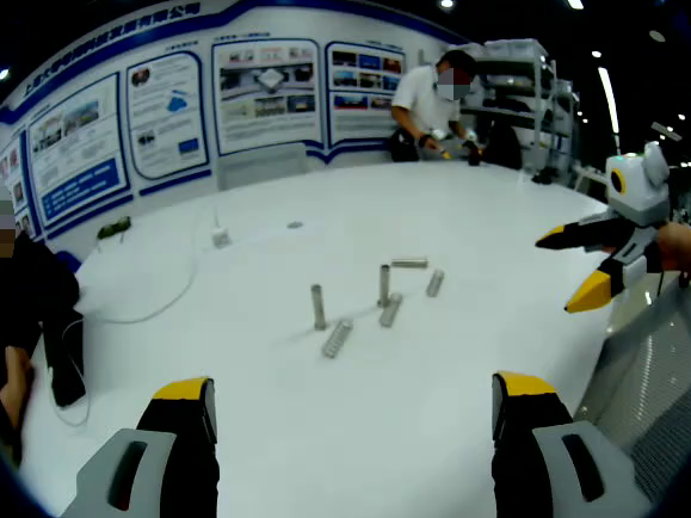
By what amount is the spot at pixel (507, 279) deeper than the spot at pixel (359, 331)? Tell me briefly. Estimated 6.7 cm.
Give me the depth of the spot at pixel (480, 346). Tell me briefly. Around 24.7 cm.
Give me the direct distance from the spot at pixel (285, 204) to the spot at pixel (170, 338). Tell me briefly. Best guess: 52.3 cm.
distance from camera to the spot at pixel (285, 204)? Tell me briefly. 71.7 cm.
